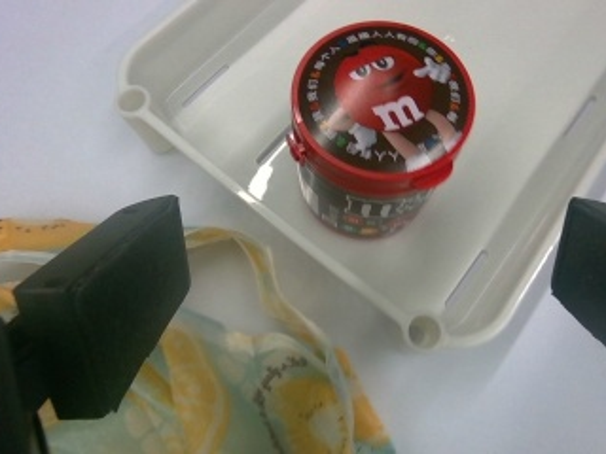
Input: Which is farther from the spot the photo was taken from, the white tray located at 519,235 or the red cartoon lid located at 381,122? Answer in a sentence.
Output: The white tray sits farther back.
Input: Is the surface at 266,360 less than 9.3 cm from the camera? Return a boolean.
Output: False
Input: Straight-line distance, the surface at 588,152 to the white tray located at 519,235 in cm? Tell me briefly.
Output: Just about 6.1 cm.
Input: Can you tell how much farther the camera is from the surface at 588,152 than from the surface at 101,296 in cm? Tell me briefly.
Output: Roughly 13.4 cm farther from the camera.
Input: Compute the depth of the surface at 591,309 in camera coordinates. I need it in cm. Tell me briefly.
Output: About 7.7 cm.
